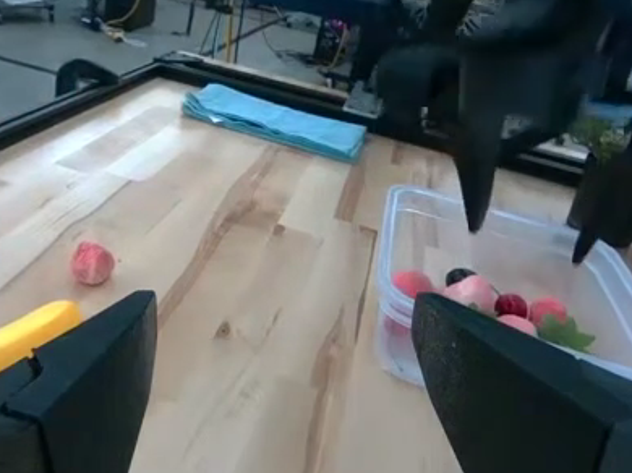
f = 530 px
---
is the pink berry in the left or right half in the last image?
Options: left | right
left
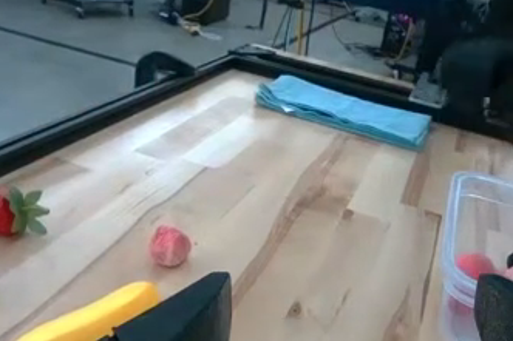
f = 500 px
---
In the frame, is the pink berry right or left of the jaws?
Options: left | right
left
